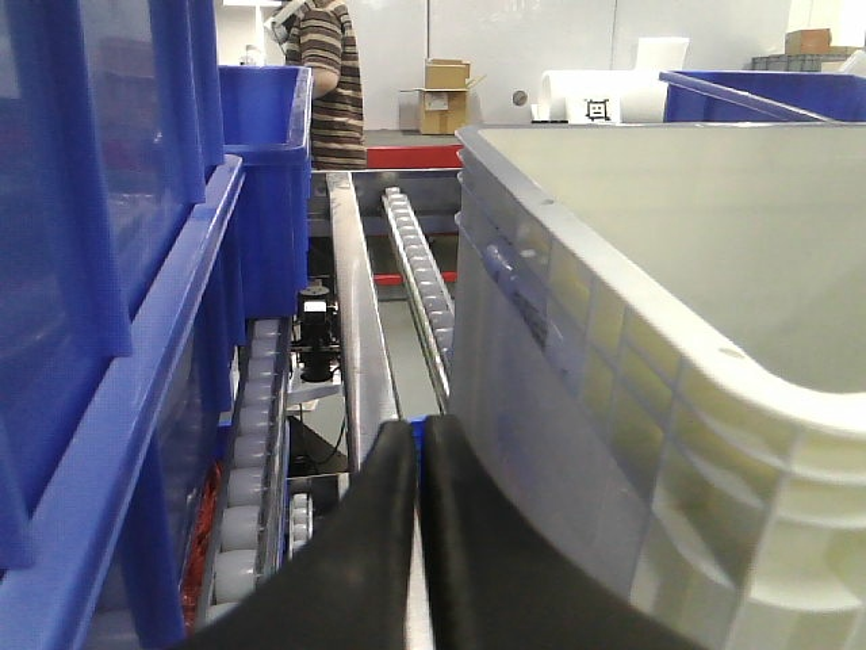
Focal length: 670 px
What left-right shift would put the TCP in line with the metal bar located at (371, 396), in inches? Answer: left: 1.0 inches
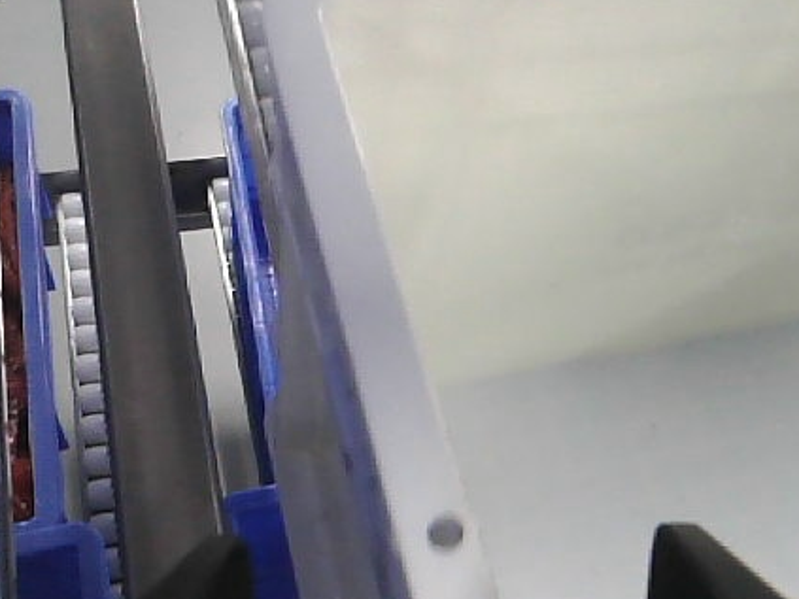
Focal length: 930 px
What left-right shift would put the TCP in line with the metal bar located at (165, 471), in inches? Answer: left: 4.3 inches
